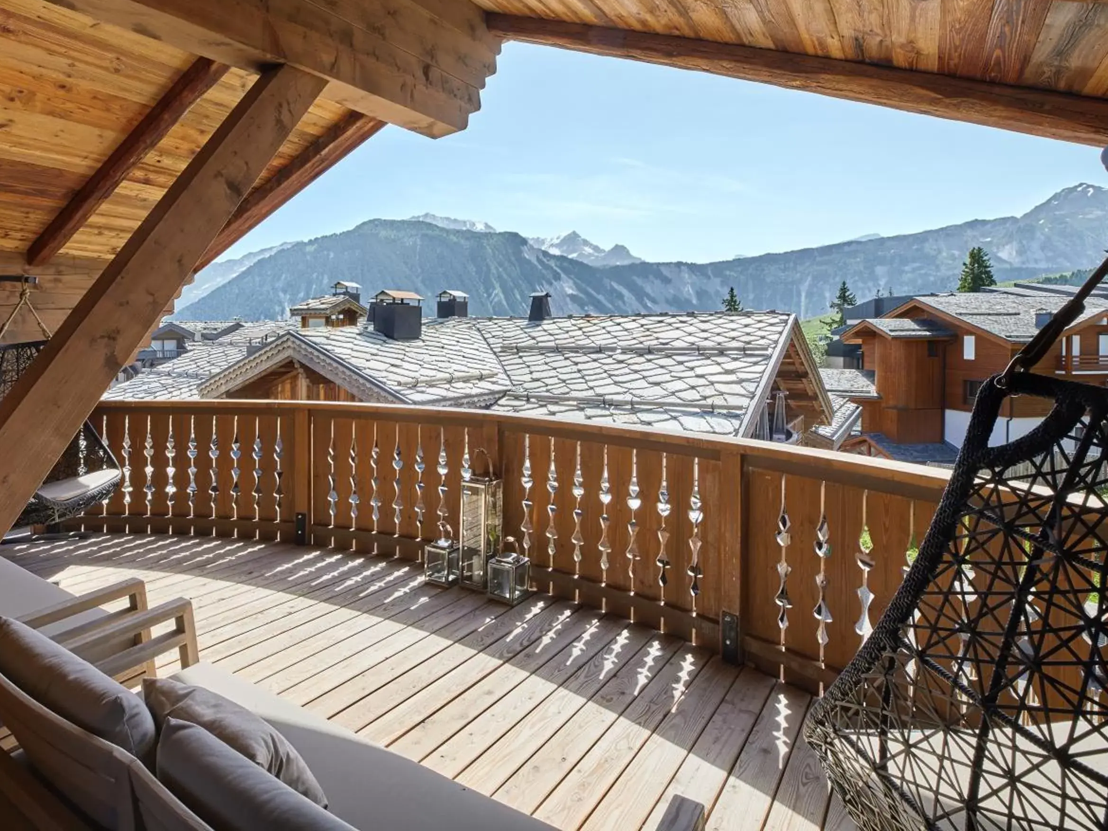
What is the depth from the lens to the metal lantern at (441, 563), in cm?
373.4
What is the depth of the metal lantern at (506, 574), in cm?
352.5
